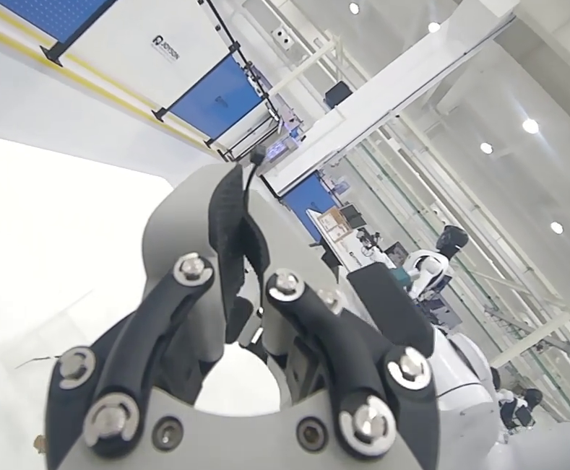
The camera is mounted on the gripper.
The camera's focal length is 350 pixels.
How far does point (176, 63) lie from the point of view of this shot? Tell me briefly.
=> Looking through the camera, point (176, 63) is about 10.0 ft away.
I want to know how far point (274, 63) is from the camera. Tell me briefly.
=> The range from the camera to point (274, 63) is 18.0 ft.
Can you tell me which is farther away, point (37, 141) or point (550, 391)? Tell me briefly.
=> Of point (37, 141) and point (550, 391), the more distant from the viewpoint is point (550, 391).
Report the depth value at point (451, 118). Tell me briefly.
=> From the lens, point (451, 118) is about 17.4 ft away.
